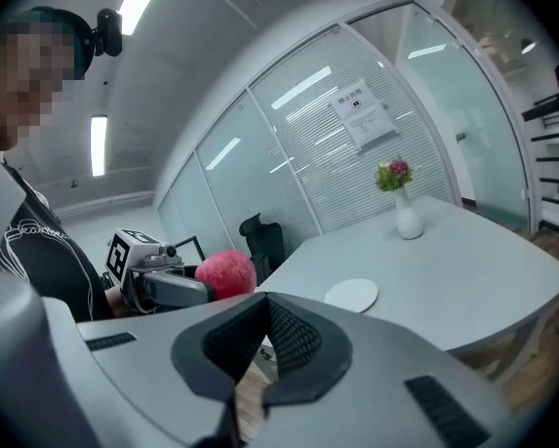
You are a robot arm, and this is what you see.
Is the apple at <225, 273> further away from the camera than the plate at <350, 295>? Answer yes or no. no
Is the spot at pixel <298, 195> further away from the camera than the spot at pixel <185, 225>? Answer yes or no. no
Is the spot at pixel <156, 110> further away from the camera than the spot at pixel <301, 198>? Answer yes or no. yes
Is the spot at pixel <283, 196> further away from the camera than the spot at pixel <209, 272>? Answer yes or no. yes
please estimate depth for the spot at pixel <241, 133>
Tell me briefly. The spot at pixel <241, 133> lies at roughly 1.38m from the camera.
